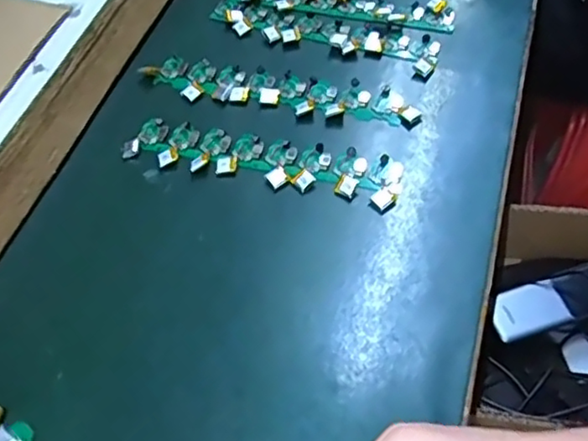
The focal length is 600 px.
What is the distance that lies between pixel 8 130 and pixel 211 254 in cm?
17.0

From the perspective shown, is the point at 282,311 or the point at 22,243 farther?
the point at 22,243

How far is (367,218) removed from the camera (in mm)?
450

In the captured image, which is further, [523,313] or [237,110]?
[523,313]

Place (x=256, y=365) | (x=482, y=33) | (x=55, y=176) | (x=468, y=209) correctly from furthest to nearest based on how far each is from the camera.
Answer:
(x=482, y=33), (x=55, y=176), (x=468, y=209), (x=256, y=365)

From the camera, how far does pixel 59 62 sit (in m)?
0.47

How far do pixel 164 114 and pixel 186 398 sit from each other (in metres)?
0.25

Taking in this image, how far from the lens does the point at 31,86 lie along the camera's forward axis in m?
0.46

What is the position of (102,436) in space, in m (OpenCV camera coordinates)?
(-0.117, 0.132, 0.369)

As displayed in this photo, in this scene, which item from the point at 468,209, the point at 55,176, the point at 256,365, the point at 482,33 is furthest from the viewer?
the point at 482,33

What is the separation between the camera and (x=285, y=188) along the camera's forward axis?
471 millimetres

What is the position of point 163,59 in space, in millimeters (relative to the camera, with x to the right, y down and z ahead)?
(-121, -150, 558)

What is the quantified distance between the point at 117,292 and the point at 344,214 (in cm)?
17.6

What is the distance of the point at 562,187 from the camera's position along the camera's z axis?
92.1 centimetres

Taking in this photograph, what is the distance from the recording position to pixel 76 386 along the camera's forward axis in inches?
15.33

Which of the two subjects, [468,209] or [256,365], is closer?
[256,365]

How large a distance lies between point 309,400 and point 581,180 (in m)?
0.69

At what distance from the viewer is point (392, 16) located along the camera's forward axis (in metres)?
0.55

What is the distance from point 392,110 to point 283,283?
183 millimetres

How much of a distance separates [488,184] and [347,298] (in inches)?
5.63

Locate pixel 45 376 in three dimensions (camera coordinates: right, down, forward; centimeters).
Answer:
(-16.4, 10.3, 39.7)

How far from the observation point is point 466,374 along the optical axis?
0.38 metres

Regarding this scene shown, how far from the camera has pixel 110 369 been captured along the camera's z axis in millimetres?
396
